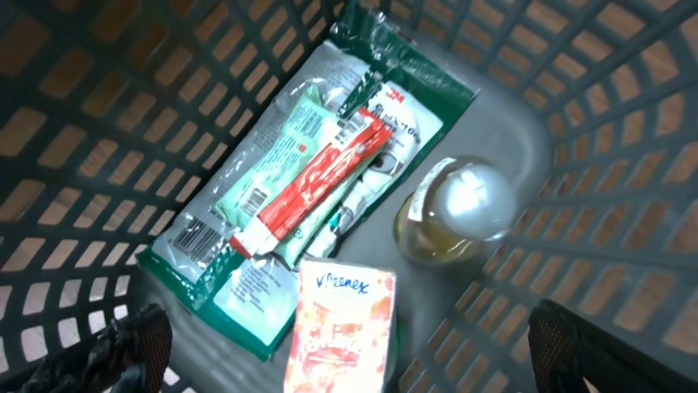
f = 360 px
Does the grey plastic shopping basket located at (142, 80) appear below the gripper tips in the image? no
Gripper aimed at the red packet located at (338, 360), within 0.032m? no
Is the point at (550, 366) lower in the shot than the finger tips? yes
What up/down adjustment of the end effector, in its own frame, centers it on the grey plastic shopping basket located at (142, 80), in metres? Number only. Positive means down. -0.043
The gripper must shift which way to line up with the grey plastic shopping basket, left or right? left
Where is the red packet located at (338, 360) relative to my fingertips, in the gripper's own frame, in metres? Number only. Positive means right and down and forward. [-0.005, 0.076, 0.050]
